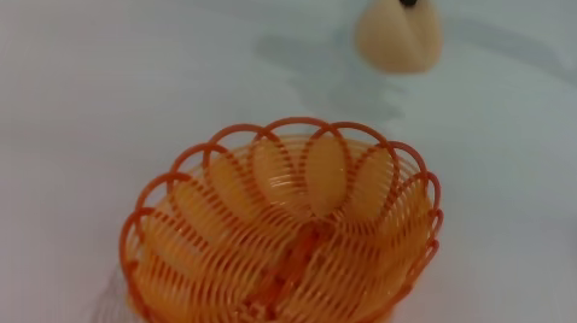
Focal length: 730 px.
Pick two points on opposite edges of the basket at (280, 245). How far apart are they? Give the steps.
True size ≈ 13.7 cm
Edges: (120, 244), (437, 244)
Size in the image = 437 - 120 = 317 px
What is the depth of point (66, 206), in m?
0.395
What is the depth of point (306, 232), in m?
0.382
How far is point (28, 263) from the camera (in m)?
0.355
